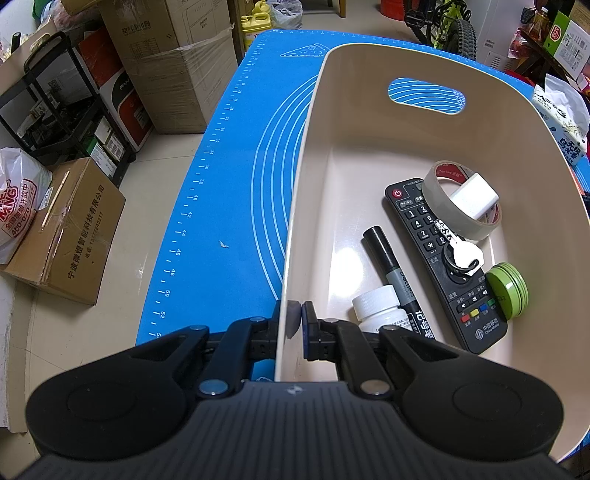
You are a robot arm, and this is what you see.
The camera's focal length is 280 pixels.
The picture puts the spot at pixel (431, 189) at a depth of 220 millimetres.
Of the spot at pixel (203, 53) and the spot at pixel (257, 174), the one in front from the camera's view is the spot at pixel (257, 174).
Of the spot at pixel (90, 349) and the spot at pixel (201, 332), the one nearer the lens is the spot at pixel (201, 332).
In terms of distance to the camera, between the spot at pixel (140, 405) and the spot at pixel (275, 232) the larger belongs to the spot at pixel (275, 232).
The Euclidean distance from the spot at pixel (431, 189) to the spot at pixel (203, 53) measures 853 millimetres.
